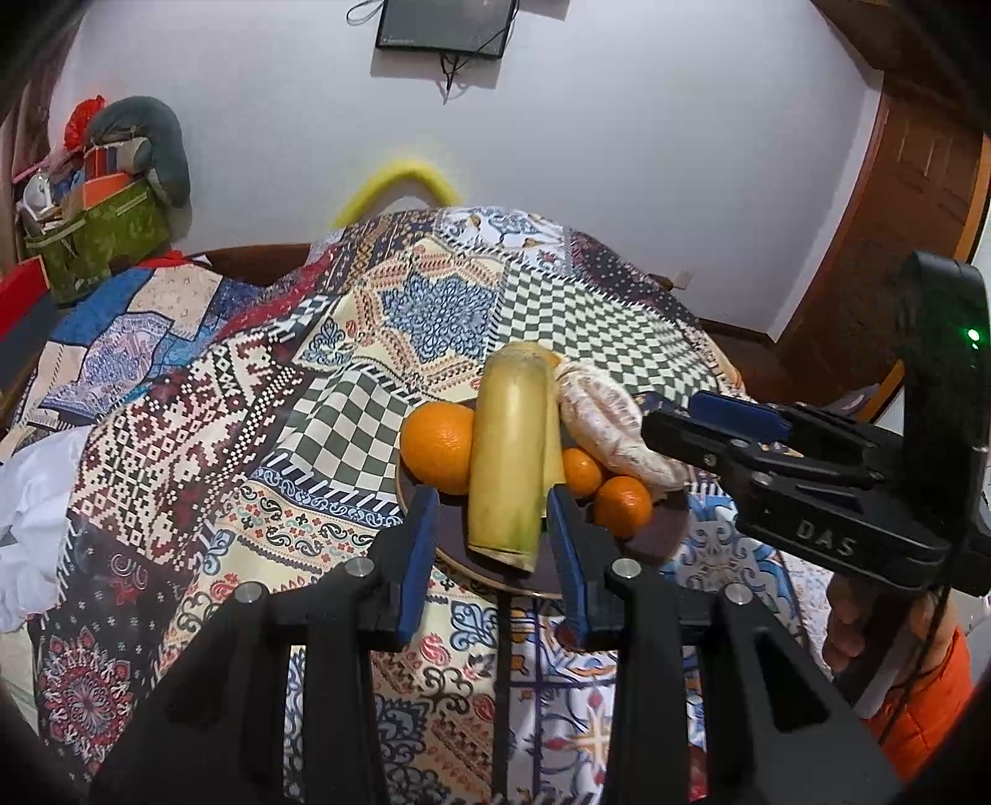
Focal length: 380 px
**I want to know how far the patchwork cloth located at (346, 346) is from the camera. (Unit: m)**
0.317 m or so.

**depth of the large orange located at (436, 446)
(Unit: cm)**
Its depth is about 20.6 cm.

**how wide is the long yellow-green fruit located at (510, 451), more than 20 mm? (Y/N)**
Y

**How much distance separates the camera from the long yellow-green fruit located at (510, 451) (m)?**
Maybe 0.184 m.

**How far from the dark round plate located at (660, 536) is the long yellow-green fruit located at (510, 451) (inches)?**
Approximately 4.4 in.

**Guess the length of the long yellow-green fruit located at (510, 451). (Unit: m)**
0.107 m.

